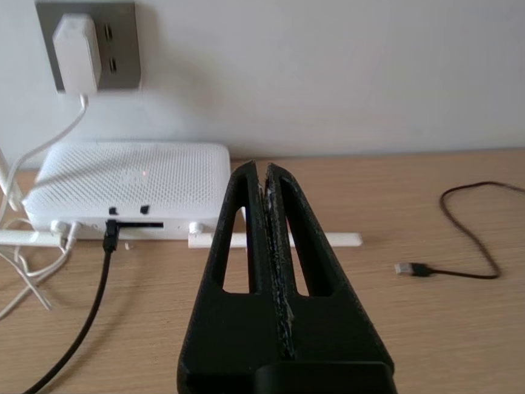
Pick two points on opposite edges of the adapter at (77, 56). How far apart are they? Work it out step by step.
True span ≈ 7.5 cm
Edge pixels: (70, 14), (84, 96)
Span in the image = √((84 - 70)² + (96 - 14)²) = 83 px
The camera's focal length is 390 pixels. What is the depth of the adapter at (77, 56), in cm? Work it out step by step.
Depth = focal length × true span / span in the image = 390 × 7.5 / 83 = 35.2 cm
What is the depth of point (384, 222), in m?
0.455
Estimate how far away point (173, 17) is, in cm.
38.6
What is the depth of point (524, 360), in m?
0.336
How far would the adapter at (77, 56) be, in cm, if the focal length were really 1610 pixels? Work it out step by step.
Depth = focal length × true span / span in the image = 1610 × 7.5 / 83 = 145.5 cm
